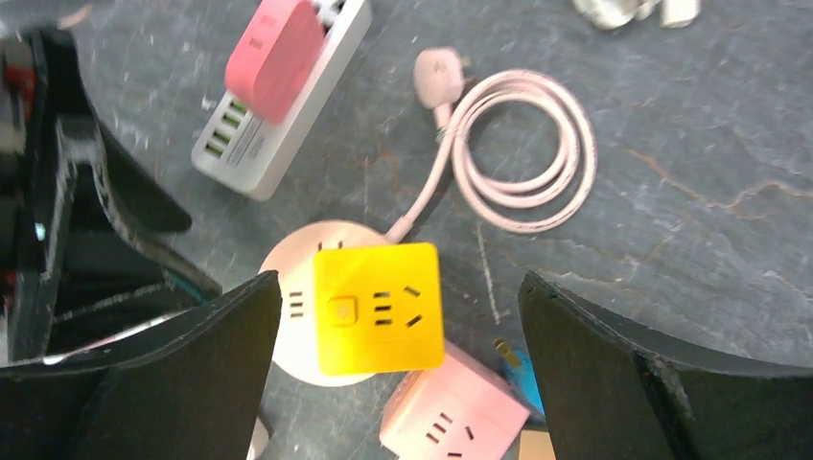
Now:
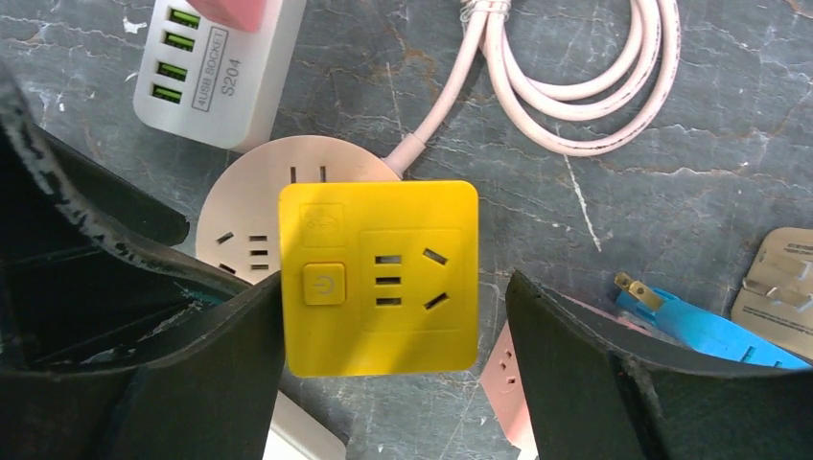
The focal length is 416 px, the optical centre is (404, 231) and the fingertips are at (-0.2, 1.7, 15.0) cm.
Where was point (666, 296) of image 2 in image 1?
[524, 360]
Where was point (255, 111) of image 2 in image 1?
[266, 171]
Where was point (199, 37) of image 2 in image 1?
[243, 121]
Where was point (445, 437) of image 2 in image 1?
[350, 450]
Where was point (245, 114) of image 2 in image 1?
[259, 172]
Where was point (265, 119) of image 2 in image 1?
[272, 177]
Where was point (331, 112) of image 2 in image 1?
[320, 182]
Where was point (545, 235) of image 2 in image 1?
[457, 302]
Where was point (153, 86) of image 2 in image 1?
[207, 144]
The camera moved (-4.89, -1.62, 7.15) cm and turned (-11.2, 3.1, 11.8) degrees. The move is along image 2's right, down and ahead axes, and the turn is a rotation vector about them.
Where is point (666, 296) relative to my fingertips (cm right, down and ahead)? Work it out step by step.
Match in image 1: (524, 360)
Lens distortion: small
With the camera's turn undone = (524, 360) rotated by (11.2, -3.1, -11.8) degrees = (511, 251)
Shift in x = 511 - 666 = -155 px
Pixels from centre = 511 - 404 = 107 px
Depth = (focal length * move right - pixels from centre * move ahead) / shift = (416 * (-4.89) - 107 * 7.15) / (-155) = (-2034.24 - 765.05) / (-155) = -2799.29 / (-155) = 18.1 cm
Right of the camera = (x - centre x) * depth / focal length = (666 - 404) * 18.1 / 416 = 11.4 cm
Down from the camera = (y - centre y) * depth / focal length = (296 - 231) * 18.1 / 416 = 2.8 cm
Offset = (right, down, depth) - fingertips = (11.4, 2.8, 18.1) - (-0.2, 1.7, 15.0) = (11.6, 1.1, 3.1) cm
Would closing now pinch that exact spot? no
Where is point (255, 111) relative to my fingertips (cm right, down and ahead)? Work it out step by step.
Match in image 1: (266, 171)
Lens distortion: small
With the camera's turn undone = (266, 171) rotated by (11.2, -3.1, -11.8) degrees = (215, 117)
Shift in x = 215 - 255 = -40 px
Pixels from centre = 215 - 404 = -189 px
Depth = (focal length * move right - pixels from centre * move ahead) / shift = (416 * (-4.89) - (-189) * 7.15) / (-40) = (-2034.24 - (-1351.35)) / (-40) = -682.89 / (-40) = 17.1 cm
Right of the camera = (x - centre x) * depth / focal length = (255 - 404) * 17.1 / 416 = -6.1 cm
Down from the camera = (y - centre y) * depth / focal length = (111 - 231) * 17.1 / 416 = -4.9 cm
Offset = (right, down, depth) - fingertips = (-6.1, -4.9, 17.1) - (-0.2, 1.7, 15.0) = (-5.9, -6.6, 2.1) cm
Would closing now pinch that exact spot? no
